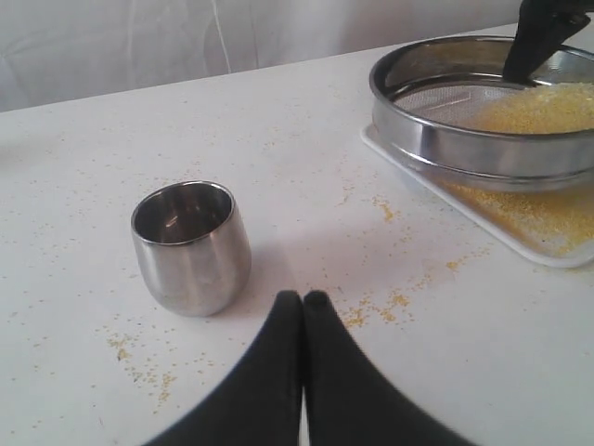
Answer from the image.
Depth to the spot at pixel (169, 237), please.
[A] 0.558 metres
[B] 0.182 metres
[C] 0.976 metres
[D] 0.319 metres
D
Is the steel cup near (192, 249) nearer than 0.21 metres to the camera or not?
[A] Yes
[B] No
B
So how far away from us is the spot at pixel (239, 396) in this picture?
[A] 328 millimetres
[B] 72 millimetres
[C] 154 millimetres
B
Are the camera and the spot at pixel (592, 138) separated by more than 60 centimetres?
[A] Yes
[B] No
B
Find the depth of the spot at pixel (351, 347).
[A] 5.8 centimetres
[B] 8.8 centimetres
B
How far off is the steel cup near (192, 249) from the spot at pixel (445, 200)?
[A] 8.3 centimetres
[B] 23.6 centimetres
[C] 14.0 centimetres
B
